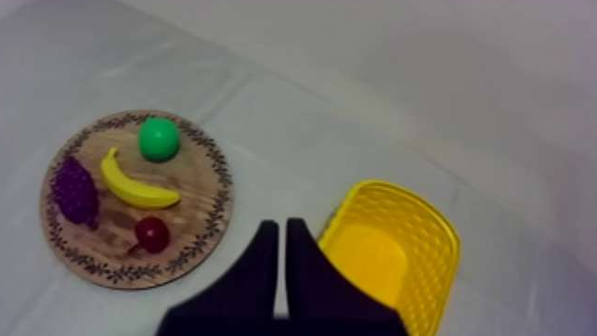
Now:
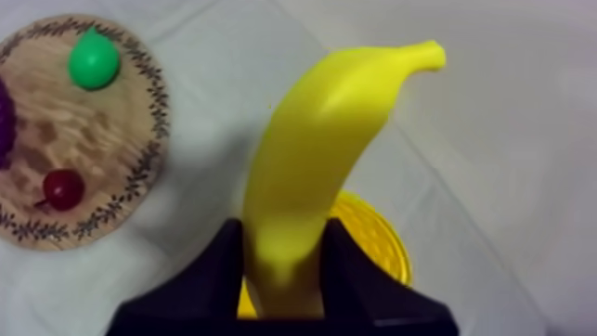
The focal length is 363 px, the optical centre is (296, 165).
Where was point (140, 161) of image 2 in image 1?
[214, 206]
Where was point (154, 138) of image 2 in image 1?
[222, 188]
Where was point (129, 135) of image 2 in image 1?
[200, 190]
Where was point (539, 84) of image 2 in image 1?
[492, 60]
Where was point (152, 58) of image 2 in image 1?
[203, 132]
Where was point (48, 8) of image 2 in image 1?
[107, 109]
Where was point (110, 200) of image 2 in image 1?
[194, 239]
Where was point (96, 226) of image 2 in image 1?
[186, 261]
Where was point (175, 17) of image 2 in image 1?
[213, 102]
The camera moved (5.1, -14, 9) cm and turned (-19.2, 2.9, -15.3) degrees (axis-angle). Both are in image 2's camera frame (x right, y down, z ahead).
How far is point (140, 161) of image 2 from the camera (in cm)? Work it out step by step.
Match in image 1: (214, 206)
Lens distortion: too large to triangulate
Depth by eye ≈ 39.5 cm
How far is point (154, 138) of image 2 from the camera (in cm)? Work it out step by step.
Match in image 1: (222, 188)
Lens distortion: too large to triangulate
Depth by eye ≈ 40.5 cm
